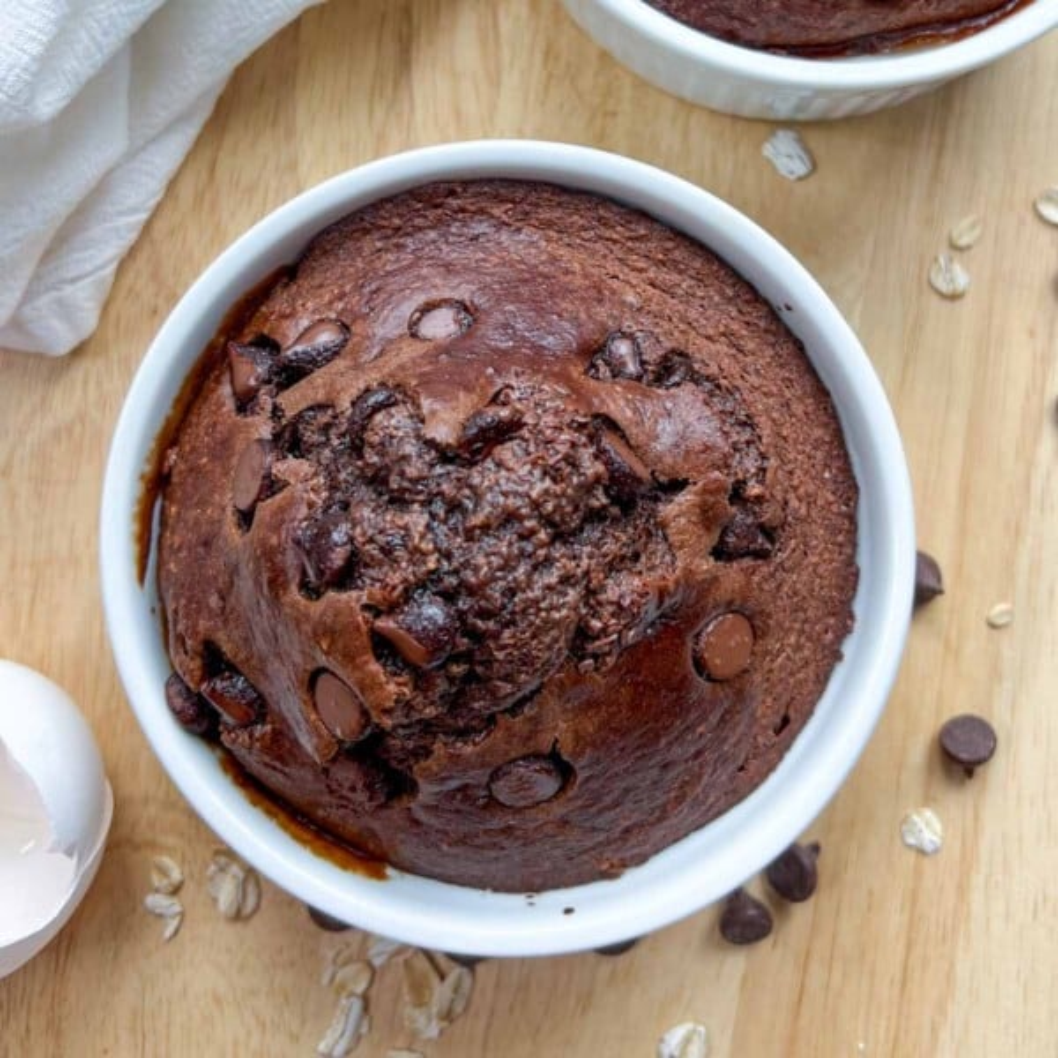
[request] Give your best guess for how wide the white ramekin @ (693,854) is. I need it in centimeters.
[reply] 10.0 cm
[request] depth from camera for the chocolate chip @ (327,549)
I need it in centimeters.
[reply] 23.9 cm
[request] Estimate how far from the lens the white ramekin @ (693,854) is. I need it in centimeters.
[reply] 27.1 cm
